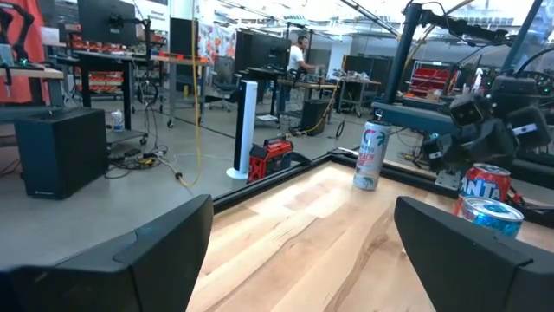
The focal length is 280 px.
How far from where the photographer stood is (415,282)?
0.355 metres

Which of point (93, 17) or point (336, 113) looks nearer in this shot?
point (93, 17)

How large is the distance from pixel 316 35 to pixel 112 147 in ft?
13.408

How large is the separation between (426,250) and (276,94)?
464.6 centimetres

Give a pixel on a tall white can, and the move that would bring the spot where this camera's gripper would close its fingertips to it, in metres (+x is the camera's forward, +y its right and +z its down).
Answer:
(372, 156), offset (0.523, 0.200, -0.024)

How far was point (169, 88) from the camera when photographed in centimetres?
395.7

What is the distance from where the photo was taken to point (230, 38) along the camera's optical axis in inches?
186.40

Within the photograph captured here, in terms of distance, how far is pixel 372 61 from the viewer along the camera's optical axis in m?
4.979

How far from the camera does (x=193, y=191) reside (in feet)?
7.282

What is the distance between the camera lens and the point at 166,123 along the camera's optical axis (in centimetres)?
399.6

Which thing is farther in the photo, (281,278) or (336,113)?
(336,113)

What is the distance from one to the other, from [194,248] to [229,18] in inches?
233.41

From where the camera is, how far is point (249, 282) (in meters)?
0.331

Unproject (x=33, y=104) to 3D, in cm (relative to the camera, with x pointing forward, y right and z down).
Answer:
(202.9, -180.3, -39.6)

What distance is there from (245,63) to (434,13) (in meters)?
3.033

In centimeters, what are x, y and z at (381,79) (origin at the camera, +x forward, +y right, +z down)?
(501.5, 182.7, -142.1)

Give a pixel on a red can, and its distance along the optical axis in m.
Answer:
[485, 184], 0.478 m

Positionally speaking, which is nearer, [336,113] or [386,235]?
[386,235]

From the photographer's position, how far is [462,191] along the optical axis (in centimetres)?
51.8
